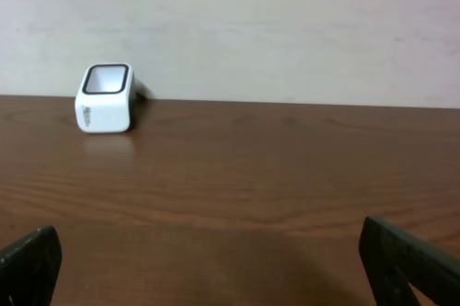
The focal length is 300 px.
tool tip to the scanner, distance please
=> about 41.8 cm
